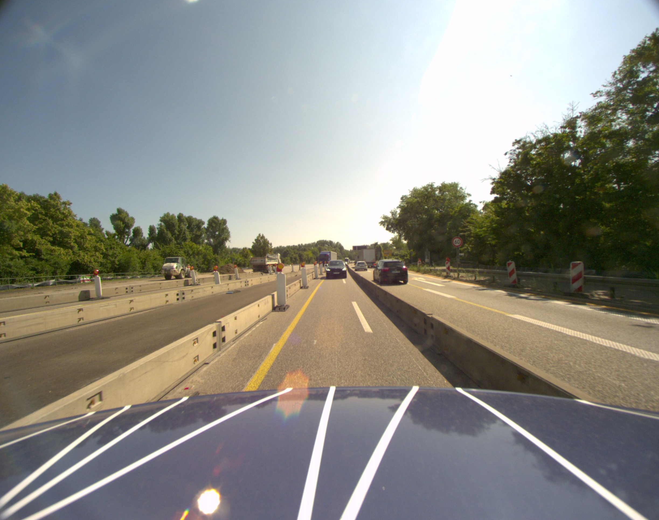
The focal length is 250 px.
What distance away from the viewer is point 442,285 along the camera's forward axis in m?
15.0

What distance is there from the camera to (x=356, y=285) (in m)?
16.7

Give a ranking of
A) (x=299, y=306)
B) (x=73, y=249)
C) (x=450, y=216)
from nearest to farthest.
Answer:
(x=299, y=306) → (x=73, y=249) → (x=450, y=216)

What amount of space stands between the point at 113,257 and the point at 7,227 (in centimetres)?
1824

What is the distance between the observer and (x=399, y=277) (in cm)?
1361

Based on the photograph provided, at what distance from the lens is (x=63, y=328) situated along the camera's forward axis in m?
6.62

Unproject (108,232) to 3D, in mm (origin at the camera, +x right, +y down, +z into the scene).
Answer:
(-36114, -4403, 40914)

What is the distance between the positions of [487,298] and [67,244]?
39.7 metres

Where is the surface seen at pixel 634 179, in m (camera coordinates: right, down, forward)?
(12.35, -3.22, 9.75)

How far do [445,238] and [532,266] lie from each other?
25.0 metres

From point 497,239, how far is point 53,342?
2560 cm

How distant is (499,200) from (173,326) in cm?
2178

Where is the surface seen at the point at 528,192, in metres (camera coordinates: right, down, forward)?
(12.77, -4.30, 15.55)

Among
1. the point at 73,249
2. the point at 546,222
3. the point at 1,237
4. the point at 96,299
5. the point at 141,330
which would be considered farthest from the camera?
the point at 73,249

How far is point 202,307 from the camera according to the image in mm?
9950

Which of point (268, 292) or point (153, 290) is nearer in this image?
point (268, 292)

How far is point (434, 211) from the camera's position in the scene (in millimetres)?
43662

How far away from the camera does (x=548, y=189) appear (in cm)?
1466

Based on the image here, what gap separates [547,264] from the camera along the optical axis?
1608 centimetres

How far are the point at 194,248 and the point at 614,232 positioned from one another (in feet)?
222

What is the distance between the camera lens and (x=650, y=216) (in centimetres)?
1022

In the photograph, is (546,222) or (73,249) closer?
(546,222)

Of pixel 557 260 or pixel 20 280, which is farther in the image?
pixel 20 280
